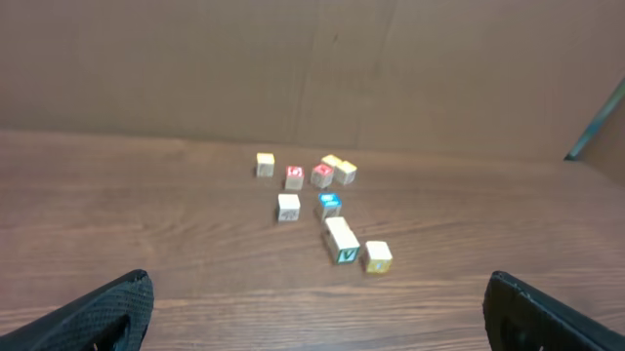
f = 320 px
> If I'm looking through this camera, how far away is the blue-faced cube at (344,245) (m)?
0.421 meters.
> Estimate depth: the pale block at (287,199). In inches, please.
18.8 inches.
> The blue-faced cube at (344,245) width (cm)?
4.1 centimeters.
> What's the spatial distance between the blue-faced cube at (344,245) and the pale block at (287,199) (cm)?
11.4 centimeters.
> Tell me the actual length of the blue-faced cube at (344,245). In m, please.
0.068 meters.
